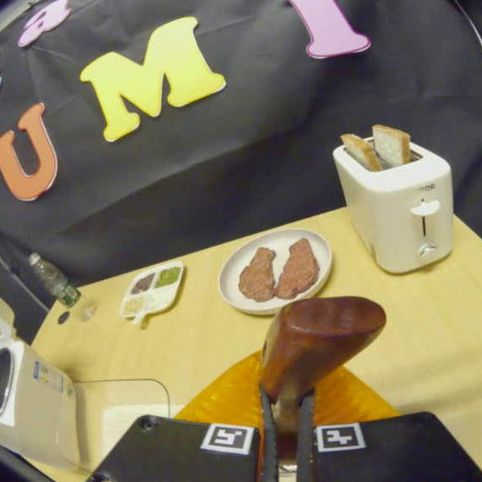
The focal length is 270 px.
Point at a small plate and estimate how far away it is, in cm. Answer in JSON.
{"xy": [274, 240], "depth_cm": 53.3}
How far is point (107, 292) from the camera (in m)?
0.617
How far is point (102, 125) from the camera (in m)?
0.555
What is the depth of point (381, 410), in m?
0.079
